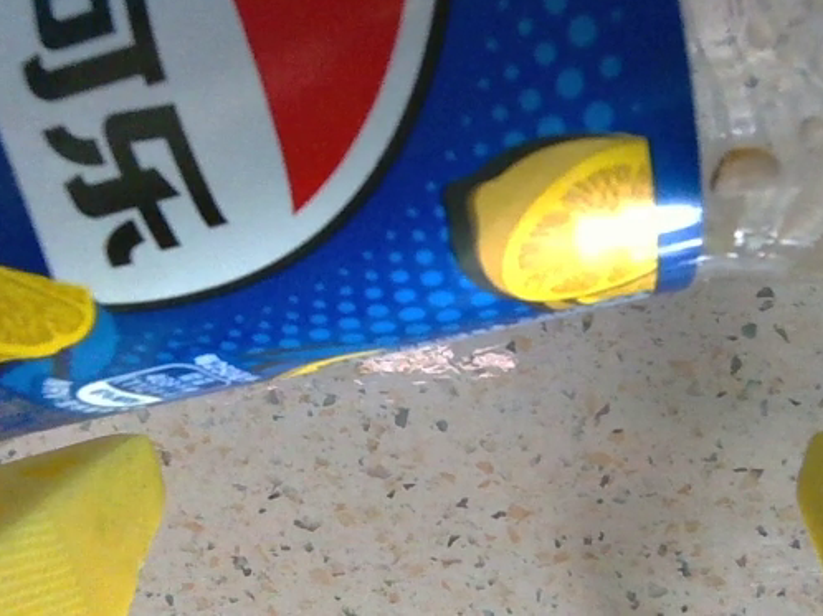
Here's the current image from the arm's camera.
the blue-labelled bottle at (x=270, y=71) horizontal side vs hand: left
